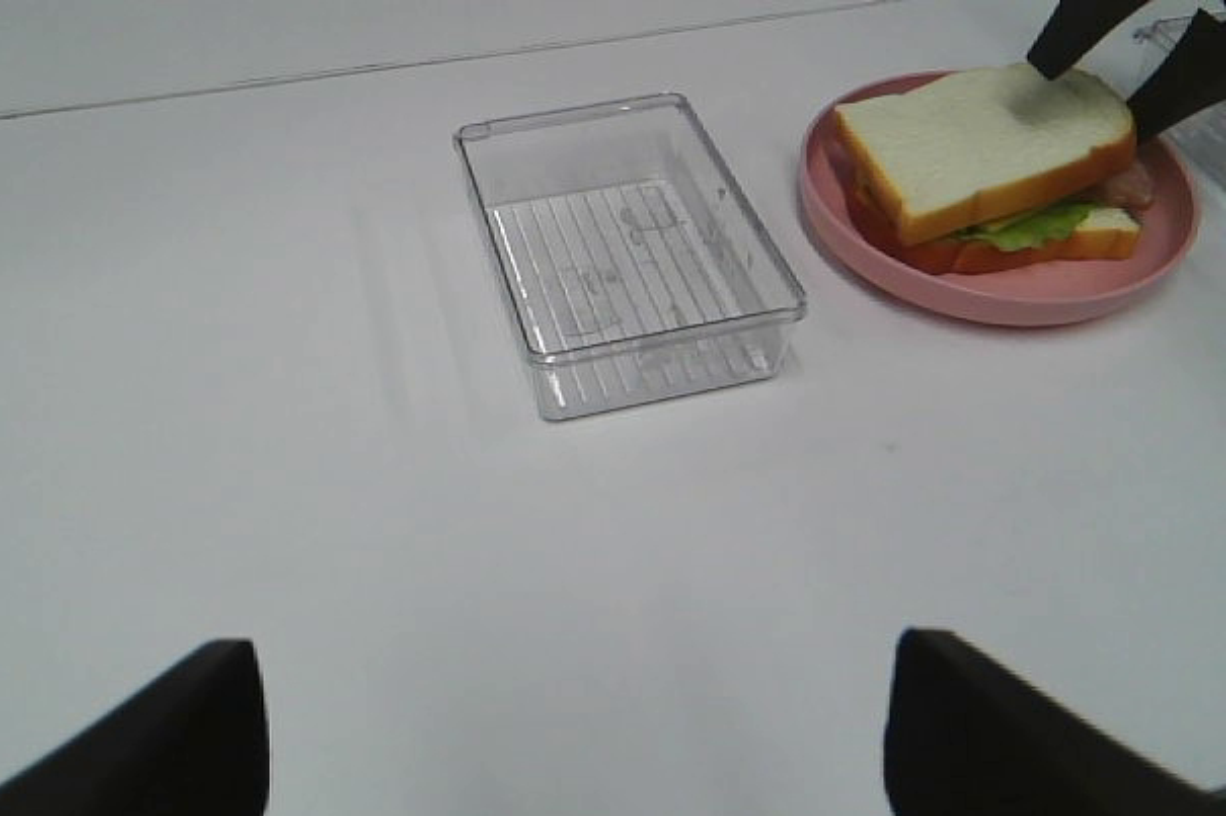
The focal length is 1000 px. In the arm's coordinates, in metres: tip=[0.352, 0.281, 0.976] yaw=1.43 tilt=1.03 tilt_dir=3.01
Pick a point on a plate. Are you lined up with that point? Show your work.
Plate: pixel (983, 306)
Spot straight below the gripper: below the picture
Error right in the picture ≈ 0.205 m
Error up in the picture ≈ 0.310 m
Picture right, in the arm's axes = (cos(yaw), sin(yaw)) = (cos(1.43), sin(1.43)) = (0.140, 0.990)
Picture up, in the arm's axes = (-sin(yaw), cos(yaw)) = (-0.990, 0.140)
Move = error right × picture right + error up × picture up = 0.205 × (0.140, 0.990) + 0.310 × (-0.990, 0.140) = (-0.278, 0.246) m
New position = tip + move = (0.352, 0.281) + (-0.278, 0.246) = (0.074, 0.527) m
Length of the move = √((-0.278)² + 0.246²) = 0.371 m
Lined up (within 0.02 m)? 0.371 ≥ 0.02, so no
